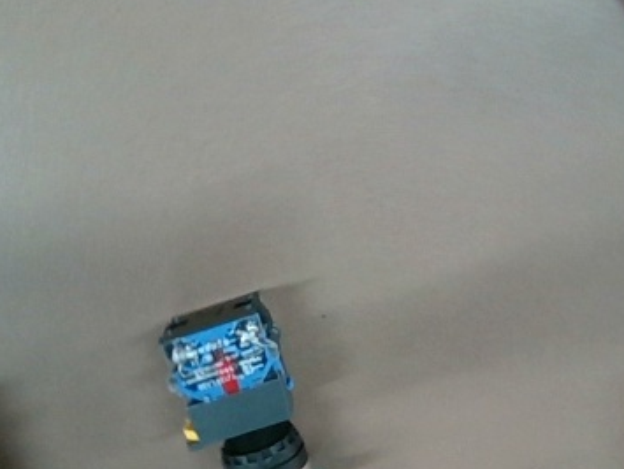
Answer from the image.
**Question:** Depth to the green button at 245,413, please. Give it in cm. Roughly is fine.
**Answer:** 22

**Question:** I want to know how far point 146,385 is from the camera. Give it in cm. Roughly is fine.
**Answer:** 24

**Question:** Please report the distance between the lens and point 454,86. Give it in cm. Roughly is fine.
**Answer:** 23

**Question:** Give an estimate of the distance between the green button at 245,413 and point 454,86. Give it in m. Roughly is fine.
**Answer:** 0.13

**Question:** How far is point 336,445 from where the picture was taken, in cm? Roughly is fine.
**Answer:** 25

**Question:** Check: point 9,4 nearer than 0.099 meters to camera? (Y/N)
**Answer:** N

